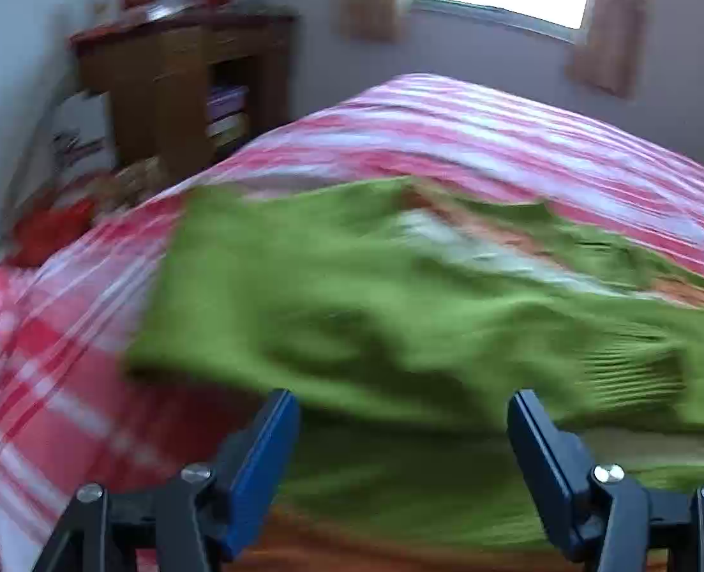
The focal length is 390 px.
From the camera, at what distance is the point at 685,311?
0.228m

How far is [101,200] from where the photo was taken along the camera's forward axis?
120.3 cm

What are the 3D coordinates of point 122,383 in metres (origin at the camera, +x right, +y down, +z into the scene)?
(-0.110, 0.044, 0.158)

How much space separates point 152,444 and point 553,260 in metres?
0.286

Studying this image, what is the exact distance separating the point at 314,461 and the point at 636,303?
0.245 m

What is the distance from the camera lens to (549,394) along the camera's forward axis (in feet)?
0.507

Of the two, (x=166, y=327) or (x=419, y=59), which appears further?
(x=419, y=59)

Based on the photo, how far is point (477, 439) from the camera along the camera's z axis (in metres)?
0.141

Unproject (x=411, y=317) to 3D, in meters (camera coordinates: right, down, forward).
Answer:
(0.026, 0.014, 0.167)

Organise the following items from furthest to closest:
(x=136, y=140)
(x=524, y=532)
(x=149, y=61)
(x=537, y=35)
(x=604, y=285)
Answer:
(x=537, y=35) → (x=136, y=140) → (x=149, y=61) → (x=604, y=285) → (x=524, y=532)

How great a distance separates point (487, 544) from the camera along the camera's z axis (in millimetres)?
111

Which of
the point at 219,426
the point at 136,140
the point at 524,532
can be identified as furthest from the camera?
the point at 136,140

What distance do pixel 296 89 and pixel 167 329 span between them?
234.0cm

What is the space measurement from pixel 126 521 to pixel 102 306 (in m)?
0.173

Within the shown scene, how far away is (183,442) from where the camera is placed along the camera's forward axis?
141mm

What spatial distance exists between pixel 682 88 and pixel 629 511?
7.859 feet

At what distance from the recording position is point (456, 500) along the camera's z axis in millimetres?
126

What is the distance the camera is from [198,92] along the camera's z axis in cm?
139.2

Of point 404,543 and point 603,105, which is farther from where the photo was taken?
point 603,105

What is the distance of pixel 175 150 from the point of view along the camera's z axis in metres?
1.418

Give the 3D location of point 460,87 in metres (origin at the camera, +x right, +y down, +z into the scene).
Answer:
(0.311, -0.602, 1.039)

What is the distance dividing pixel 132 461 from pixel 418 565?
0.118m

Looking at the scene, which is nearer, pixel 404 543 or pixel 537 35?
pixel 404 543
